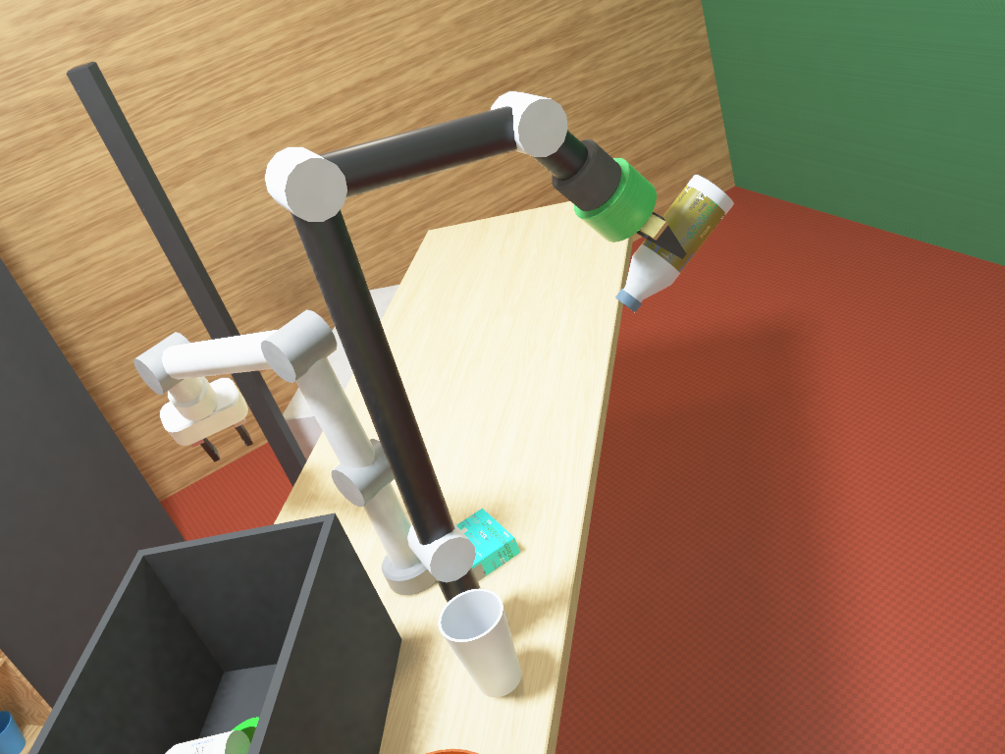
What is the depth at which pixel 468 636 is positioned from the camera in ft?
3.618

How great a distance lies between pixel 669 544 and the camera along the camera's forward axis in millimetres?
2464

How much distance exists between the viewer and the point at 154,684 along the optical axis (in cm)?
111.2

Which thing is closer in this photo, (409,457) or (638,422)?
(409,457)

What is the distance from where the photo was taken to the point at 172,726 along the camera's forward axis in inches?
44.38

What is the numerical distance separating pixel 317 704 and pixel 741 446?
1.939 m

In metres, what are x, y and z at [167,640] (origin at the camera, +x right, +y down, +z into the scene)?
(-0.405, 0.318, 1.152)

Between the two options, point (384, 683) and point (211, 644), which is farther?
point (211, 644)

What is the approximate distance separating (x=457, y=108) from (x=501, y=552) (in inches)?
95.29

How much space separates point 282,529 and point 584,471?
46.4cm

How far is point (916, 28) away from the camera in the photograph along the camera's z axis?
2.866m

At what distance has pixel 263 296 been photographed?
328.4 cm

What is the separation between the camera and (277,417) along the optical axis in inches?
93.25

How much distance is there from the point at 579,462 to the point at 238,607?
0.514 m

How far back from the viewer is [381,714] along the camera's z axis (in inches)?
43.41

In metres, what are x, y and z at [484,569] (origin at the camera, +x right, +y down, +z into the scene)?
(-0.024, 0.253, 1.252)

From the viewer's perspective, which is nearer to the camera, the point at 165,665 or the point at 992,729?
the point at 165,665
